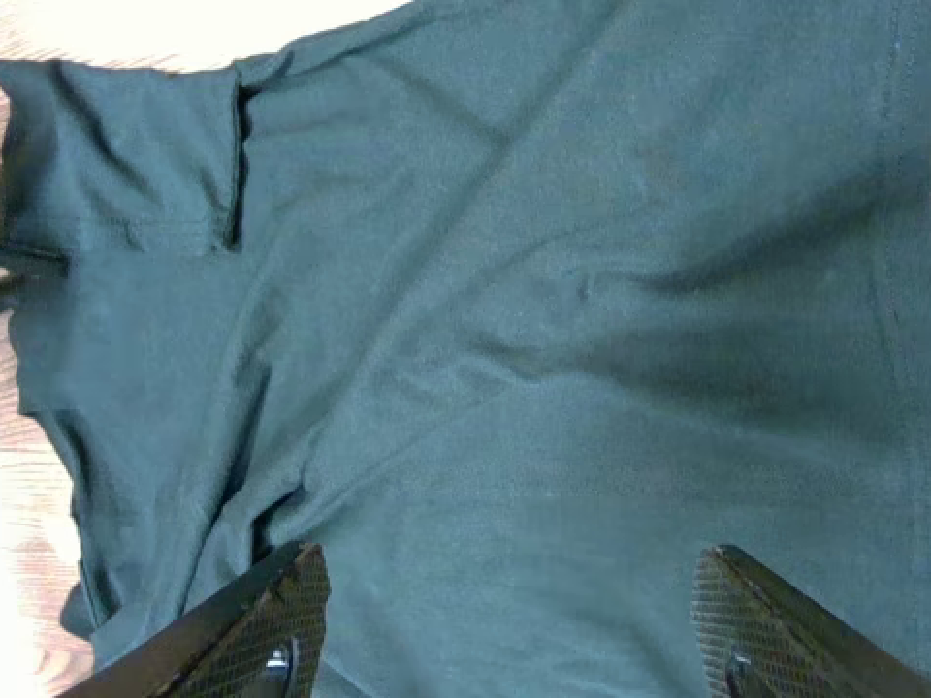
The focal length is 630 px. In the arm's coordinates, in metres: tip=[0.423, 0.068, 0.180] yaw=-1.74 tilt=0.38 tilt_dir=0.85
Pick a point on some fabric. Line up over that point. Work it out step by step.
Fabric: at (495, 322)
Spot straight below the gripper: (650, 334)
Offset right in the picture ≈ -0.070 m
Offset up in the picture ≈ -0.001 m
Picture right, in the arm's axes = (cos(yaw), sin(yaw)) = (cos(-1.74), sin(-1.74)) = (-0.168, -0.986)
Picture up, in the arm's axes = (-sin(yaw), cos(yaw)) = (0.986, -0.168)
Move = offset right × picture right + offset up × picture up = -0.070 × (-0.168, -0.986) + (-0.001) × (0.986, -0.168) = (0.011, 0.069) m
Target = tip + move = (0.423, 0.068) + (0.011, 0.069) = (0.434, 0.137) m
Length of the move = √(0.011² + 0.069²) = 0.070 m
Lined up already (within 0.02 m)? 0.070 ≥ 0.02, so no
